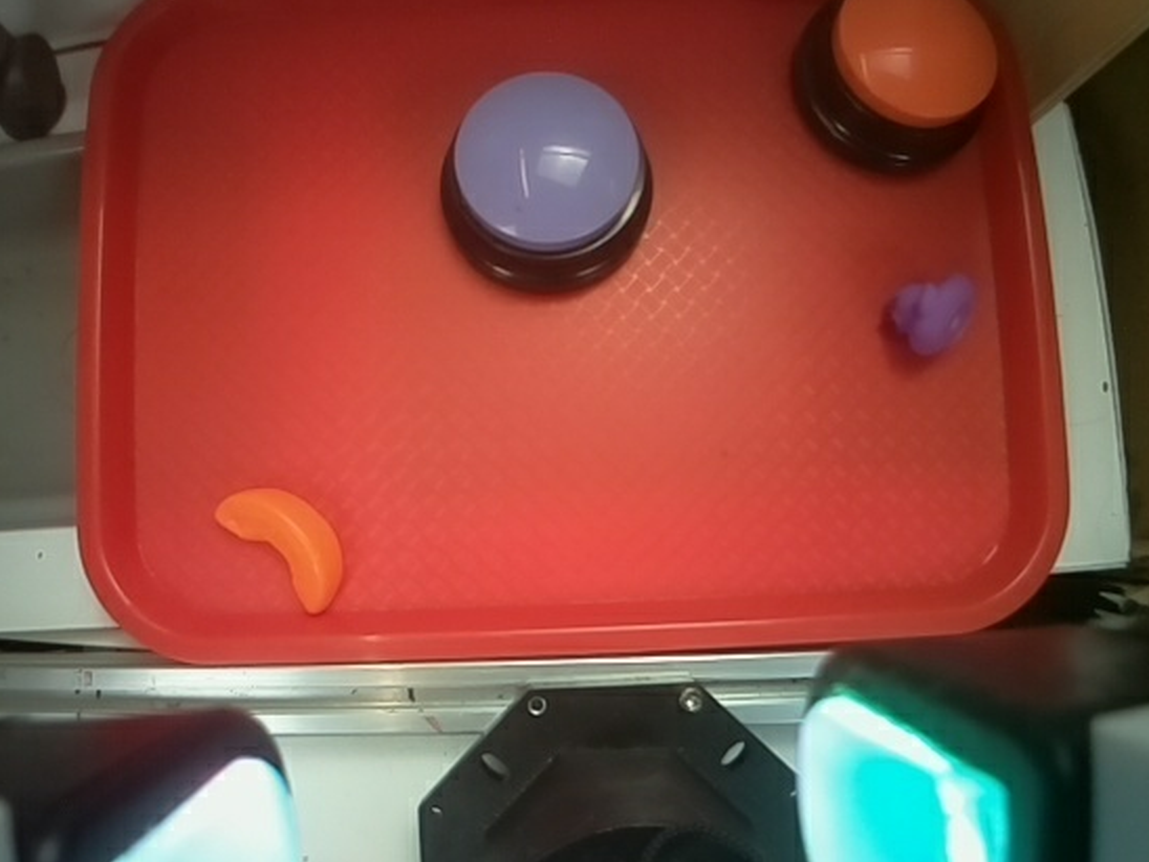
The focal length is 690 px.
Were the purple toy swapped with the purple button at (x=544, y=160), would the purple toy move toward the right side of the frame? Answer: no
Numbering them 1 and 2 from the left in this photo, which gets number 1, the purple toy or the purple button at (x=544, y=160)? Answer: the purple button
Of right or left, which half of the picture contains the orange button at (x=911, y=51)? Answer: right
